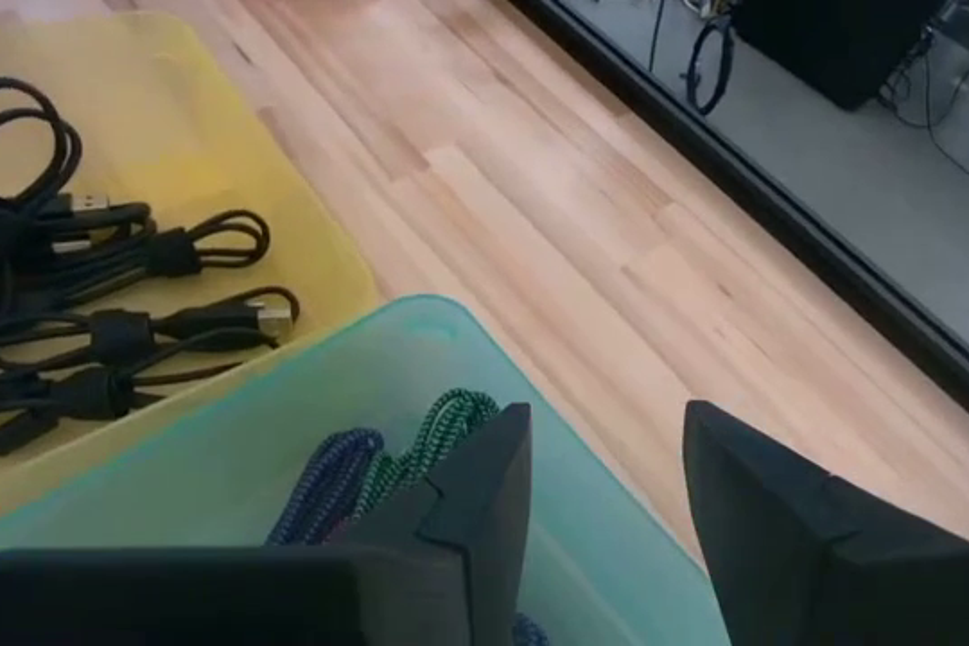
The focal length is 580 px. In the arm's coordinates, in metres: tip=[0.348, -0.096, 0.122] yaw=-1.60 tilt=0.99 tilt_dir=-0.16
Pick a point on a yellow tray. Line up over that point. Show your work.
Yellow tray: pixel (180, 149)
Where the gripper would land: (511, 580)
Offset right in the picture: about -0.178 m
Offset up in the picture: about 0.188 m
Picture right, in the arm's axes = (cos(yaw), sin(yaw)) = (cos(-1.60), sin(-1.60)) = (-0.029, -1.000)
Picture up, in the arm's axes = (-sin(yaw), cos(yaw)) = (1.000, -0.029)
Move = offset right * picture right + offset up * picture up = -0.178 * (-0.029, -1.000) + 0.188 * (1.000, -0.029) = (0.193, 0.173) m
New position = tip + move = (0.348, -0.096) + (0.193, 0.173) = (0.541, 0.077) m
Distance to move = sqrt(0.193^2 + 0.173^2) = 0.259 m
Lined up before moving (within 0.02 m)? 0.259 >= 0.02, so no
